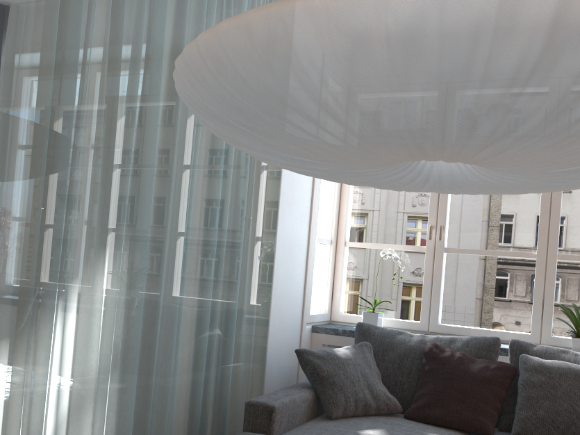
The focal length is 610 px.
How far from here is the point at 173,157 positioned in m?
2.54

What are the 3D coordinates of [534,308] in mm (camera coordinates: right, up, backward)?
(1503, -560, -3698)

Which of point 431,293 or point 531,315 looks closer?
point 431,293

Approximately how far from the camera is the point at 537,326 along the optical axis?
12.1ft

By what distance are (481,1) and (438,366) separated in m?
2.46

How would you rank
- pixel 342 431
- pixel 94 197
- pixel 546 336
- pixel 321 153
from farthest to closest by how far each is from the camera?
pixel 546 336 → pixel 342 431 → pixel 94 197 → pixel 321 153

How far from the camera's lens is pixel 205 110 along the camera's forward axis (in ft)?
5.09

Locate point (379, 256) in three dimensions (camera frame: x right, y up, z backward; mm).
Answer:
(9270, -4061, -63132)

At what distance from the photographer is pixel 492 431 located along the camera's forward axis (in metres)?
2.86

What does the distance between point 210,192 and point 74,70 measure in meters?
0.90

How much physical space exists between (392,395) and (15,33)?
2442mm

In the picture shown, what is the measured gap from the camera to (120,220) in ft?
7.41

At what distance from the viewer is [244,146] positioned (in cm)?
175

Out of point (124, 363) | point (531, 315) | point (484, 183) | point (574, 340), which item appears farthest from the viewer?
point (531, 315)

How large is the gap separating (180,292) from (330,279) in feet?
5.83

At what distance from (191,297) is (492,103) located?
1825 mm

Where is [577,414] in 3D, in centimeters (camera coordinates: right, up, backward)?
(134, -92, -277)

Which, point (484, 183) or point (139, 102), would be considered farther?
point (139, 102)

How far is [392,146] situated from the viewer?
140 centimetres

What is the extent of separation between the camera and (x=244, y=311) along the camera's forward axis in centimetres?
312

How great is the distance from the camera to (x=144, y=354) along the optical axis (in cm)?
240

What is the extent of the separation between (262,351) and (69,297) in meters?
1.49
